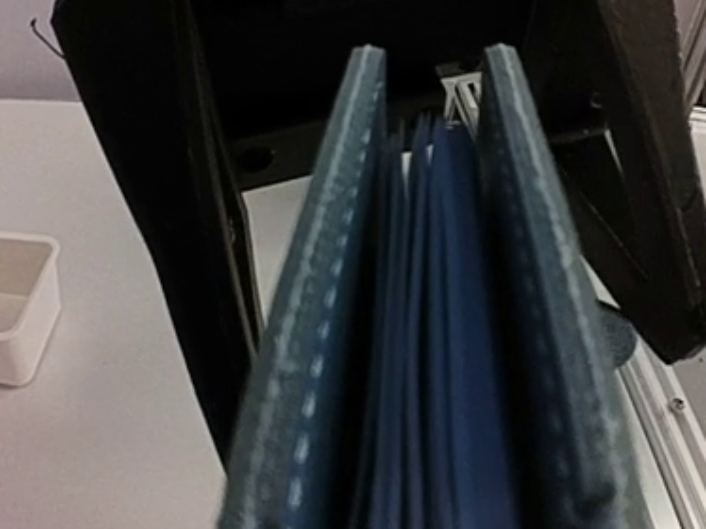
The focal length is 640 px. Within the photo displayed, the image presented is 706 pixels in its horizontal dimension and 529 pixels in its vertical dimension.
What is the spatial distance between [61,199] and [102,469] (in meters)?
0.287

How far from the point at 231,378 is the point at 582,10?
8.5 centimetres

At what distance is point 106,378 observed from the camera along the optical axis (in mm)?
424

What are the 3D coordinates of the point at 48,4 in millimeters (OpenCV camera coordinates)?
(-357, -290, 645)

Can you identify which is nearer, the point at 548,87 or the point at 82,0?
the point at 82,0

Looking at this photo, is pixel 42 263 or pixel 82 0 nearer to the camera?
pixel 82 0

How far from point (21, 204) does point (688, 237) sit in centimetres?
58.4

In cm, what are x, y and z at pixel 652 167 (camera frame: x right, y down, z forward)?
(4.7, -1.5, 9.3)

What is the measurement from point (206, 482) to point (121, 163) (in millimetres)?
332

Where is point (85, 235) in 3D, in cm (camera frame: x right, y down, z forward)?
(-23.1, -2.3, 52.6)

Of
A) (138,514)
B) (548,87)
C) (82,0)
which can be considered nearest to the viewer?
(82,0)

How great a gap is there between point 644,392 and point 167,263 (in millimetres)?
441

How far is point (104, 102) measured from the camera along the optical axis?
8.8 cm

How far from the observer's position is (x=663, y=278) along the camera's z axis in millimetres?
95

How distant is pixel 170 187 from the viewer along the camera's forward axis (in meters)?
0.086

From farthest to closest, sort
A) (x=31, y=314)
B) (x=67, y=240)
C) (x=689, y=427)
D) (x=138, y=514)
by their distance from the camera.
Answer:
(x=67, y=240), (x=689, y=427), (x=31, y=314), (x=138, y=514)

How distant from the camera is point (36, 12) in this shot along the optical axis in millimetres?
649

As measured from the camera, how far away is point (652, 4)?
9.8cm

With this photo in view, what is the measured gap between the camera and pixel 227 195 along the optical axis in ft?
0.313

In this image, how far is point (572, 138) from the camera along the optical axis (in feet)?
0.436

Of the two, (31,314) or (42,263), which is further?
(42,263)

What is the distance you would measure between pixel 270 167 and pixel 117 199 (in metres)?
0.472

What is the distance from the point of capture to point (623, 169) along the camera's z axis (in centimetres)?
10.1
